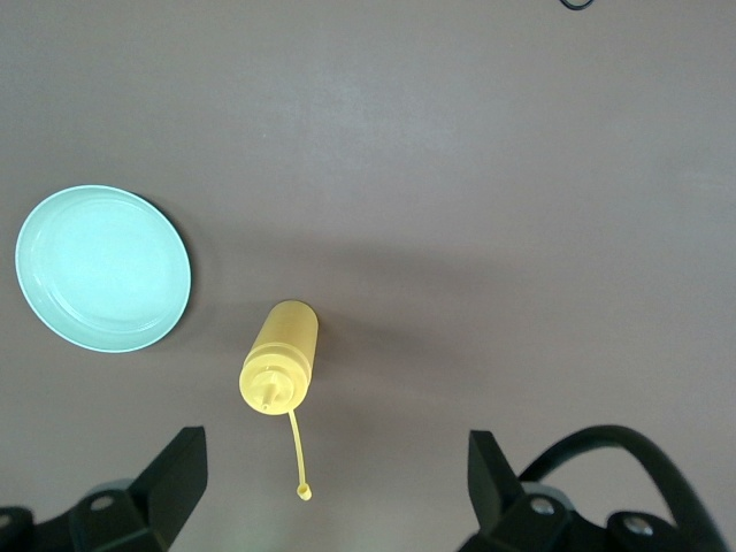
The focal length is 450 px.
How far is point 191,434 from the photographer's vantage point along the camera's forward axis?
14.1 cm

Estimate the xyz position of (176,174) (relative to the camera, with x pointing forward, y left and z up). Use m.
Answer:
(0.513, 0.225, 0.120)

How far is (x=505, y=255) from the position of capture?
543mm

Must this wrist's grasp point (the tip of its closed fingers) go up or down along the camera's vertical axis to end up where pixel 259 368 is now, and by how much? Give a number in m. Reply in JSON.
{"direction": "down", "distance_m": 0.024}

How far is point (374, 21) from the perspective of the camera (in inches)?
18.95

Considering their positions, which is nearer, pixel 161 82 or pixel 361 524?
pixel 161 82

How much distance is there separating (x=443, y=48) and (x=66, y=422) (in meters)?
0.662

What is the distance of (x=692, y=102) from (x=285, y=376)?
0.546m

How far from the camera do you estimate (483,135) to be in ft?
1.676

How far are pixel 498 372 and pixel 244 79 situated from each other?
468 mm

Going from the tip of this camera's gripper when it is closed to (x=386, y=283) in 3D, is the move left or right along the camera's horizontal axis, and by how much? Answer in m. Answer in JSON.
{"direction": "right", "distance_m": 0.031}

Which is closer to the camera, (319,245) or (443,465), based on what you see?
(319,245)

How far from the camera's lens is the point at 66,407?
0.576m

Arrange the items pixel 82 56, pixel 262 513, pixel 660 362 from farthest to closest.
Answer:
pixel 262 513, pixel 660 362, pixel 82 56

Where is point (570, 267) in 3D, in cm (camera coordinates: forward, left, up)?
(54.9, -24.8, 1.3)

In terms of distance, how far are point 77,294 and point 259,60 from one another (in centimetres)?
35.4

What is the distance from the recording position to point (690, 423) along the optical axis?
0.603m

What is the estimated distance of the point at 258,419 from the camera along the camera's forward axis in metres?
0.587

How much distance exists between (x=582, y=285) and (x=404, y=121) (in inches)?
11.77

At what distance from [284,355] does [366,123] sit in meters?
0.275

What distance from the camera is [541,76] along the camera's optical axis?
0.498 metres

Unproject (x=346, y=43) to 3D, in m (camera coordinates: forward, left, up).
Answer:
(0.486, 0.026, 0.258)

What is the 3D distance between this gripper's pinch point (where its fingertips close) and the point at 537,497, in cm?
7.6

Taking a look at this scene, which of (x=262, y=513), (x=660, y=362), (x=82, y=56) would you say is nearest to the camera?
(x=82, y=56)

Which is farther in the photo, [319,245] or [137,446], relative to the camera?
[137,446]

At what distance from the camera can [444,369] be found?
1.887ft

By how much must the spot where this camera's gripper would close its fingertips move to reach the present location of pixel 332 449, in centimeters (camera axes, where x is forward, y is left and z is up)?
(43.6, 4.0, -17.2)
